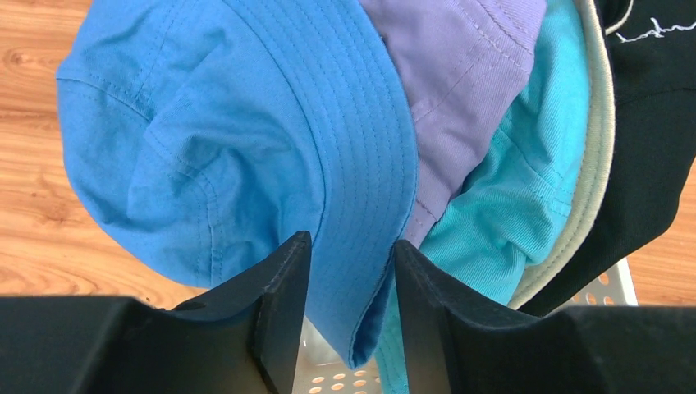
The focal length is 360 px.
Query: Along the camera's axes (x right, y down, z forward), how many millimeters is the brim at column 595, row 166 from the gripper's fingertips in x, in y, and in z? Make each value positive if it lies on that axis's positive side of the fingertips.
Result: [98, -32, -8]
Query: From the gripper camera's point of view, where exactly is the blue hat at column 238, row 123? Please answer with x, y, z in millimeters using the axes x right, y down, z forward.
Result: [-59, -39, 179]
